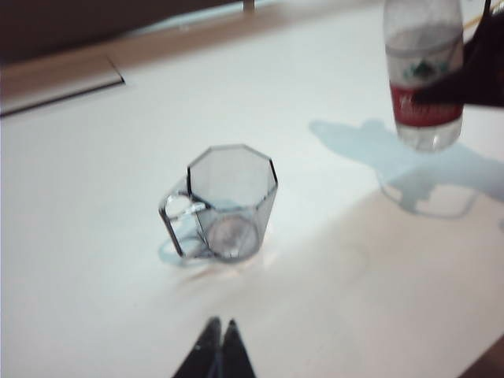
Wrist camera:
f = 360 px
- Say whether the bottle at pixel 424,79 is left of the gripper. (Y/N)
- N.
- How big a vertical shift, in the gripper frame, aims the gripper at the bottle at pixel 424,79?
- 0.8 cm up.
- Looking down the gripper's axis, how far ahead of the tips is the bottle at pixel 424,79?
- Approximately 27.5 cm.
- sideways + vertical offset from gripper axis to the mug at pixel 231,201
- 2.4 cm left, 12.2 cm down.
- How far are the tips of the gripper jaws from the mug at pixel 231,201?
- Approximately 29.8 cm.
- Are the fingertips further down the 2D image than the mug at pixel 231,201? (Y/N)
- Y.
